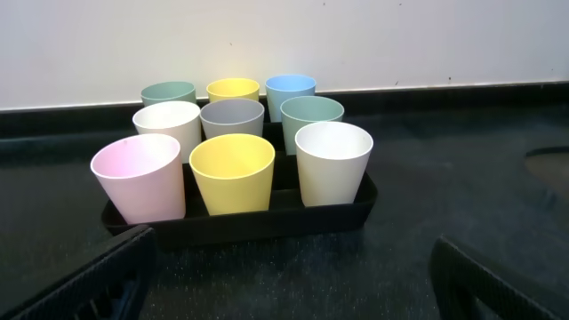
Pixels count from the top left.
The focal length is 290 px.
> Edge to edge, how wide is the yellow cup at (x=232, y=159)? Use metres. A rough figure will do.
0.07 m
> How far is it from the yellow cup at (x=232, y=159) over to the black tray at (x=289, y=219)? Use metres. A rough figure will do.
0.09 m
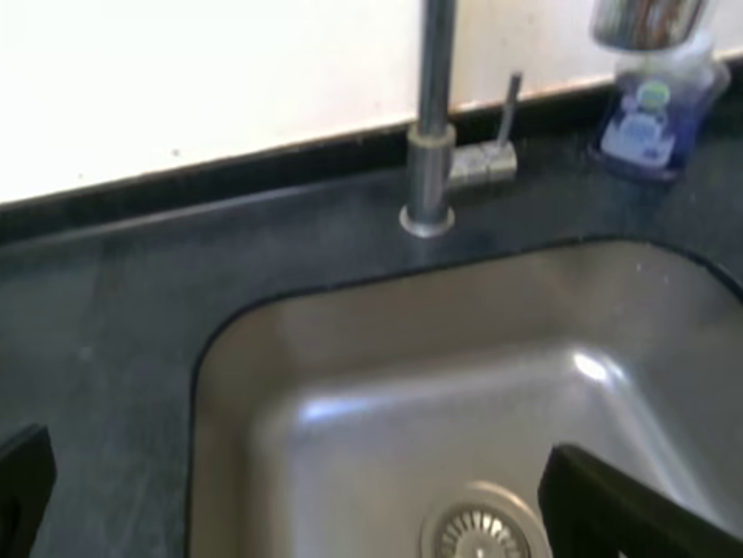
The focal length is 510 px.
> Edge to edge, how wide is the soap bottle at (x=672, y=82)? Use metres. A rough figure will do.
0.08 m
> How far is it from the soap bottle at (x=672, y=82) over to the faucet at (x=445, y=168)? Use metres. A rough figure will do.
0.19 m
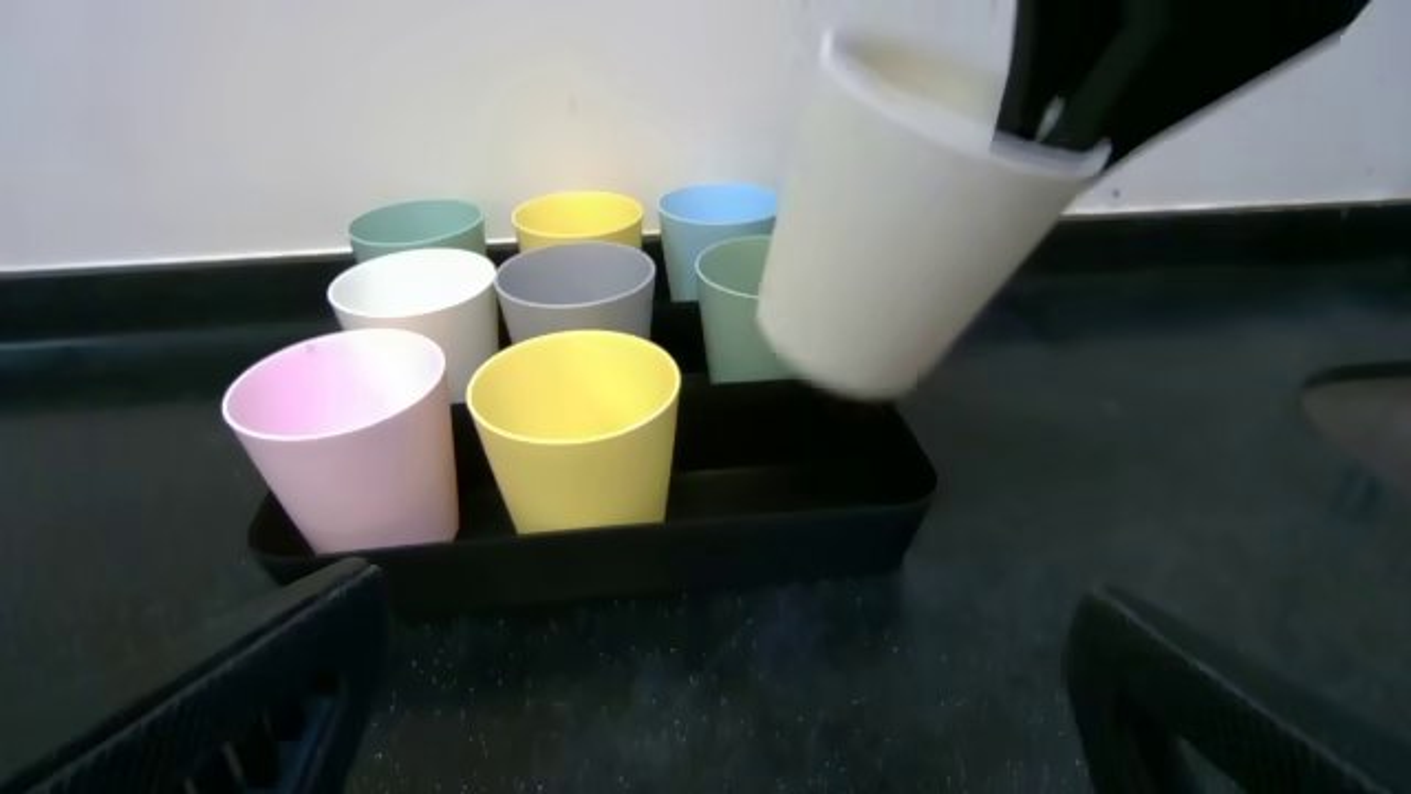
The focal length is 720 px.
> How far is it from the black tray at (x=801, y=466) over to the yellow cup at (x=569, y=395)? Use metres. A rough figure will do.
0.12 m
